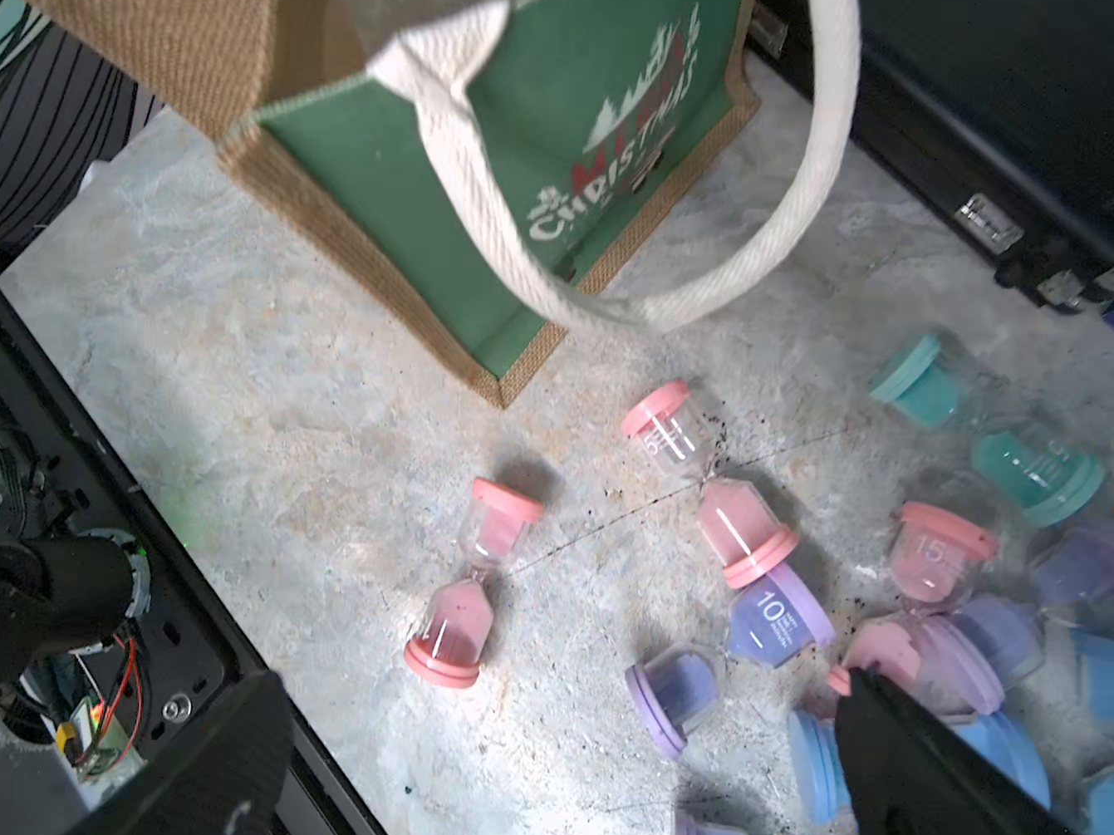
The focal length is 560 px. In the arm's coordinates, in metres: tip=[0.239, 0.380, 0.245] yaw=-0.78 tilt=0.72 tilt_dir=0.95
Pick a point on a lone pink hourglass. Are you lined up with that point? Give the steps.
Lone pink hourglass: pixel (474, 586)
Going straight down, the gripper lands at: (614, 587)
Gap right in the image ≈ -0.078 m
Gap up in the image ≈ 0.001 m
Image right, in the arm's axes = (cos(yaw), sin(yaw)) = (cos(-0.78), sin(-0.78)) = (0.711, -0.703)
Image up, in the arm's axes = (-sin(yaw), cos(yaw)) = (0.703, 0.711)
Move = gap right × image right + gap up × image up = -0.078 × (0.711, -0.703) + 0.001 × (0.703, 0.711) = (-0.055, 0.056) m
New position = tip + move = (0.239, 0.380) + (-0.055, 0.056) = (0.184, 0.436) m
Length of the move = √((-0.055)² + 0.056²) = 0.078 m
Lined up (within 0.02 m)? 0.078 ≥ 0.02, so no
